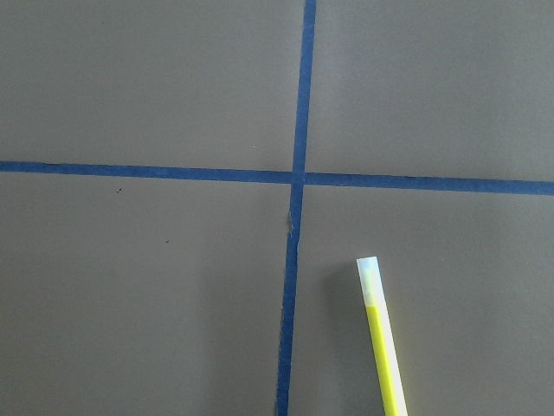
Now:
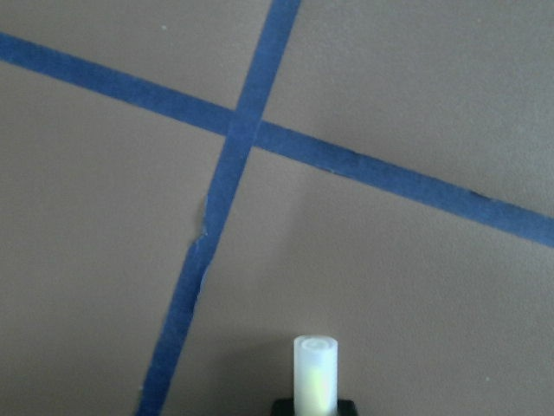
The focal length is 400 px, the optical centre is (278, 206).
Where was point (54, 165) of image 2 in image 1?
[221, 216]
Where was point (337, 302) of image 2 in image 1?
[361, 243]
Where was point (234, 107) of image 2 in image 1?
[291, 170]
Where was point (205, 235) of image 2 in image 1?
[293, 228]
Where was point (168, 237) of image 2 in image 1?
[277, 234]
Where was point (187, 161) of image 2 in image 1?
[277, 199]
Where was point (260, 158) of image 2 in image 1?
[308, 188]
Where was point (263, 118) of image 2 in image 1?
[305, 171]
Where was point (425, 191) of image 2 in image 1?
[385, 182]
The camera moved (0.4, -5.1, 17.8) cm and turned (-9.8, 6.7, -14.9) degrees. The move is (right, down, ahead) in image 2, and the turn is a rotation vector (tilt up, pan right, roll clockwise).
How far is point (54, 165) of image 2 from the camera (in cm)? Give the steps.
Match in image 1: (221, 216)
Lens distortion: small
Corrected for the turn = (221, 216) rotated by (9.8, -6.7, 14.9) degrees = (180, 125)
Parallax in x = 180 - 54 = 126 px
Pixels from centre = 180 - 278 = -98 px
Depth = (focal length * move right - pixels from centre * move ahead) / parallax = (400 * 0.4 - (-98) * 17.8) / 126 = (160 - (-1744.4)) / 126 = 1904.4 / 126 = 15.1 cm
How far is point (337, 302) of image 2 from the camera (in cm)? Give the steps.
Match in image 1: (361, 243)
Lens distortion: small
Corrected for the turn = (361, 243) rotated by (9.8, -6.7, 14.9) degrees = (310, 189)
Parallax in y = 189 - 302 = -113 px
Pixels from centre = 189 - 206 = -17 px
Depth = (focal length * move down - pixels from centre * move ahead) / parallax = (400 * (-5.1) - (-17) * 17.8) / (-113) = (-2040 - (-302.6)) / (-113) = -1737.4 / (-113) = 15.4 cm
